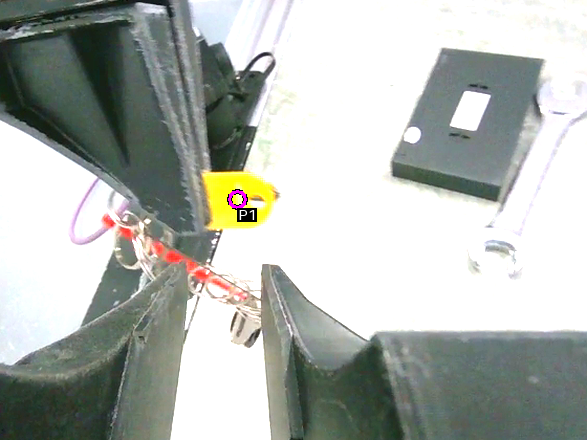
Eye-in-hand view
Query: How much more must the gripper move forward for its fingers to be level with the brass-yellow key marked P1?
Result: 1.2 inches
